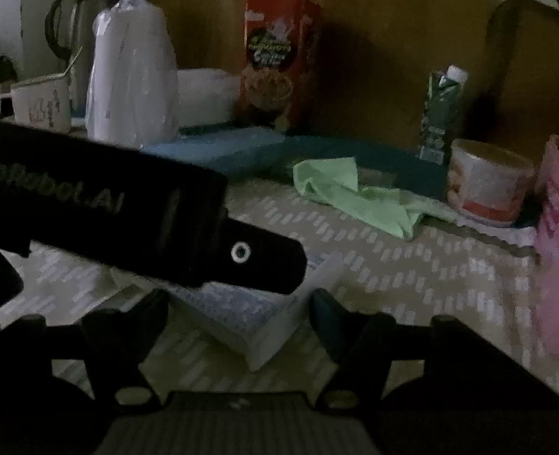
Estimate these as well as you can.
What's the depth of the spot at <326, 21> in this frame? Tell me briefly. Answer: About 0.454 meters from the camera.
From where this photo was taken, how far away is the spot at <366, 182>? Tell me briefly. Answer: Maybe 0.282 meters.
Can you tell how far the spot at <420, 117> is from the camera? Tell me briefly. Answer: Approximately 0.458 meters.
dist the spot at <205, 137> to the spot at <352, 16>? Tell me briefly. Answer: approx 0.322 meters
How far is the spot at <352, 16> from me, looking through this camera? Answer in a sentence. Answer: Its depth is about 0.435 meters.
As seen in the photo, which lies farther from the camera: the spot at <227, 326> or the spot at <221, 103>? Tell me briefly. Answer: the spot at <221, 103>
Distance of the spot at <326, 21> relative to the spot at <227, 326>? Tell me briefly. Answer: Straight line: 0.487 meters.
